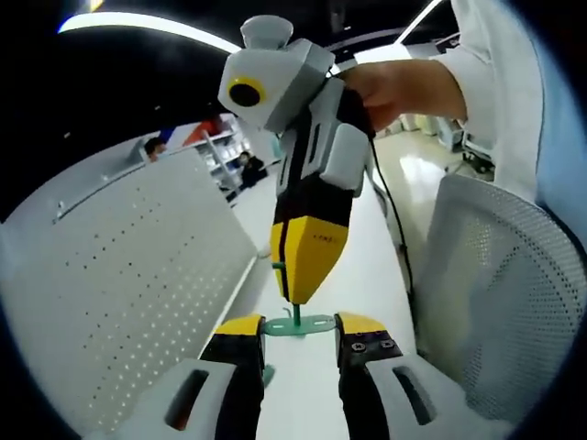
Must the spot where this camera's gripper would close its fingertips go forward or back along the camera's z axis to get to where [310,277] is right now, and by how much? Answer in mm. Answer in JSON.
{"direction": "back", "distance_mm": 27}

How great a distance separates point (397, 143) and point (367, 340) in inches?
183.62

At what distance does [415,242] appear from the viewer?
133.0cm

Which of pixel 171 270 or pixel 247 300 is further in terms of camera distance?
pixel 247 300

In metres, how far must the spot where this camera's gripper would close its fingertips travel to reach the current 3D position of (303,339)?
0.19

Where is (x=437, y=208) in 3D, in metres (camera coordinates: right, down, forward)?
(0.161, -0.018, 0.179)

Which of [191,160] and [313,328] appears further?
[191,160]

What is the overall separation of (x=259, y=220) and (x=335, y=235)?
2.605 feet

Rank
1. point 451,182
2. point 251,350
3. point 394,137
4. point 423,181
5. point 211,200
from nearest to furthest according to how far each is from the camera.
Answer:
1. point 251,350
2. point 451,182
3. point 211,200
4. point 423,181
5. point 394,137

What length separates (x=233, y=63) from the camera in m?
0.09

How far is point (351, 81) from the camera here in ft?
0.35

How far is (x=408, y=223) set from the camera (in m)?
1.56

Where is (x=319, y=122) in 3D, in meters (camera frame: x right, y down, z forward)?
(0.013, -0.058, 0.099)

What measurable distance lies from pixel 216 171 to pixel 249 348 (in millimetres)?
3838

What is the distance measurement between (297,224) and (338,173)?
3.2 centimetres

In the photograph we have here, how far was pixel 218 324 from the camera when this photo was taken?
37.3 centimetres

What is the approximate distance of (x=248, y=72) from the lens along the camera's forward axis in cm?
9.0

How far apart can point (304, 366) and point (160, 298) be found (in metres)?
0.28

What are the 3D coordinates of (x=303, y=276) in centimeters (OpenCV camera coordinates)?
(0.3, 2.6, 9.6)

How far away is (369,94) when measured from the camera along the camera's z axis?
0.12 m

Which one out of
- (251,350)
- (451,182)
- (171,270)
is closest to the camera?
(251,350)

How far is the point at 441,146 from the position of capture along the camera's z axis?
2.49m

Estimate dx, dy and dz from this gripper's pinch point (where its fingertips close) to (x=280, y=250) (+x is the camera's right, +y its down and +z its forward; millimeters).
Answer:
(-7, -35, -9)

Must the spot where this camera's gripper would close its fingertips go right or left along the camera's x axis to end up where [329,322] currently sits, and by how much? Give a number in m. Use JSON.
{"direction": "right", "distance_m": 0.022}

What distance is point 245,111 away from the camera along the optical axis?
0.409ft

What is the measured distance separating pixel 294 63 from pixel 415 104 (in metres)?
0.12

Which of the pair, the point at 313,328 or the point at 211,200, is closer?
the point at 313,328
